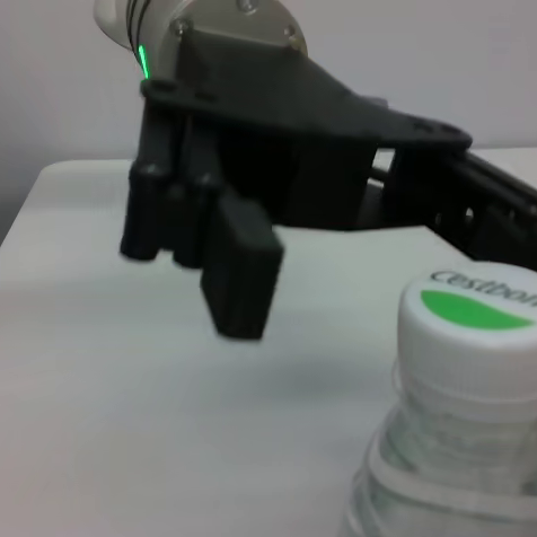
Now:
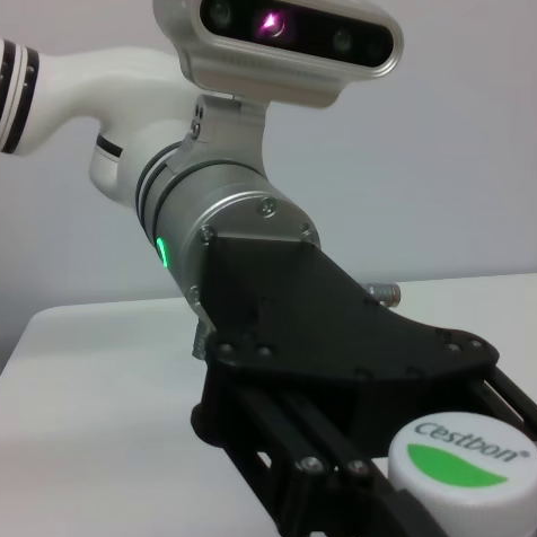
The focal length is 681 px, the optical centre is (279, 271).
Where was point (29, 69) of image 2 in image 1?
out of view
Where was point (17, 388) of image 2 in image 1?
[28, 237]
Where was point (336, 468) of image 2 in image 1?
moved
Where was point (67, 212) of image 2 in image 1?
[74, 61]
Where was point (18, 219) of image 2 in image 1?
[24, 66]
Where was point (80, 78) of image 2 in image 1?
out of view
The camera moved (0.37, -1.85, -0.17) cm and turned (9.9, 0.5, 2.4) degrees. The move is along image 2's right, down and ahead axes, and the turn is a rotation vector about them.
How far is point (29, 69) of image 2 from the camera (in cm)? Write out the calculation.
Match in image 1: out of view, so can't triangulate
Depth ≈ 37.5 cm
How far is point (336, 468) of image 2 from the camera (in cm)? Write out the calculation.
Match in image 1: it moved, so can't triangulate
Depth ≈ 14.4 cm
